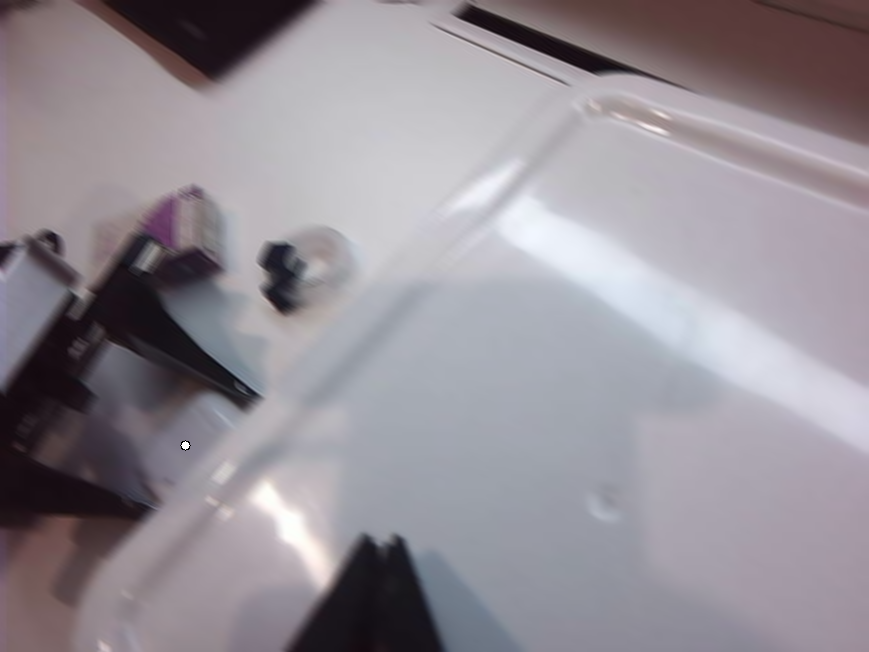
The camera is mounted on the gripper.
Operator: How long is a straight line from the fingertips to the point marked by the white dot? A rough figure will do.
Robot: Around 24 centimeters
